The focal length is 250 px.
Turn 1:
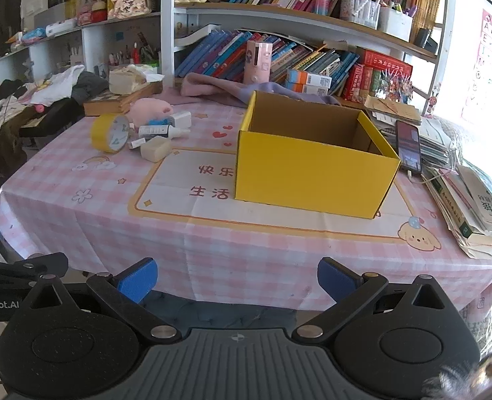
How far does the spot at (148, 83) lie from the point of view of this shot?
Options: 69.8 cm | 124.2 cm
69.8 cm
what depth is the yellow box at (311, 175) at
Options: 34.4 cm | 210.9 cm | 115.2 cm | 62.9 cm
34.4 cm
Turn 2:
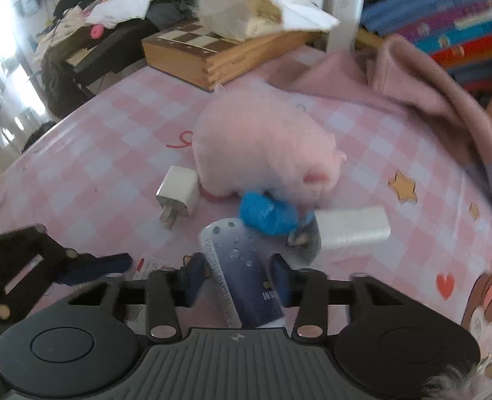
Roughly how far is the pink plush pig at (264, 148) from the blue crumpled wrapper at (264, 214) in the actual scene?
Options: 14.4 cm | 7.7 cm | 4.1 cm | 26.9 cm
4.1 cm
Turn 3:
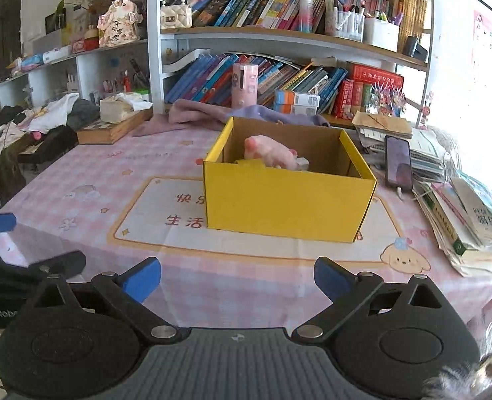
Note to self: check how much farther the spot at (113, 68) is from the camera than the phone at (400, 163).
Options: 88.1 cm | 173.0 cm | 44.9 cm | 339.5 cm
44.9 cm
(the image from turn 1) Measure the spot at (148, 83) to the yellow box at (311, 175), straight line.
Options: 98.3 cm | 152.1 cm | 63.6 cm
63.6 cm
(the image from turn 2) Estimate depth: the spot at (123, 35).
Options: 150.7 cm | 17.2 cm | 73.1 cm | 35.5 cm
35.5 cm
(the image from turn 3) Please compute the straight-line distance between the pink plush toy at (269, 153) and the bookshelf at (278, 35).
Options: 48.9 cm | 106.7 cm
48.9 cm
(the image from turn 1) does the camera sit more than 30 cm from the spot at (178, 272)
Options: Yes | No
Yes
